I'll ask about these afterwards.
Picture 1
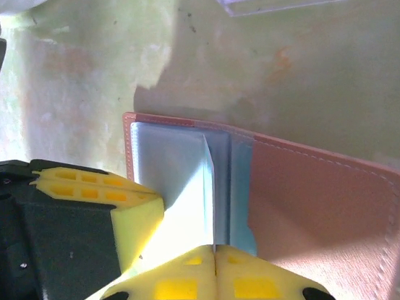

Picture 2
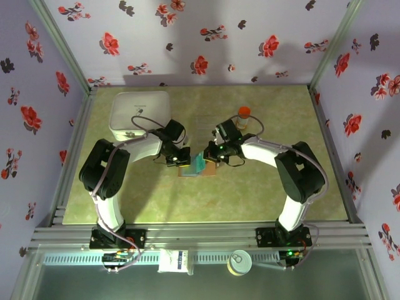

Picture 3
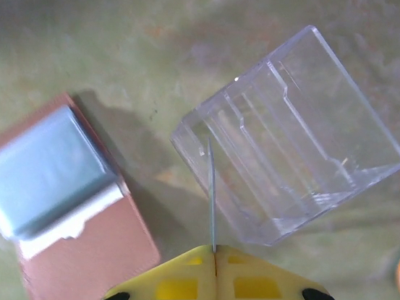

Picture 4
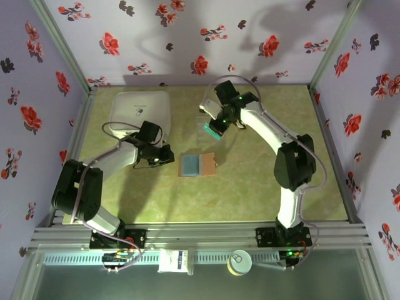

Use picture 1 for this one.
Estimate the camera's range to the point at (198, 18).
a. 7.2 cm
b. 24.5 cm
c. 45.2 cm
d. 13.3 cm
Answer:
d
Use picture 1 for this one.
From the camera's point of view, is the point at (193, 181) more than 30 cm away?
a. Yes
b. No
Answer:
b
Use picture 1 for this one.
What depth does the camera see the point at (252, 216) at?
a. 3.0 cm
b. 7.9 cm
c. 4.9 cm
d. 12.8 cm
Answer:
d
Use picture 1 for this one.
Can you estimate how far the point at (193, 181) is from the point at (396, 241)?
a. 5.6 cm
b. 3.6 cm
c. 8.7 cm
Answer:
c
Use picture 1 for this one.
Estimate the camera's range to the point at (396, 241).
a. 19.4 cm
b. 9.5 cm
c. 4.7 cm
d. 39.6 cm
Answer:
b
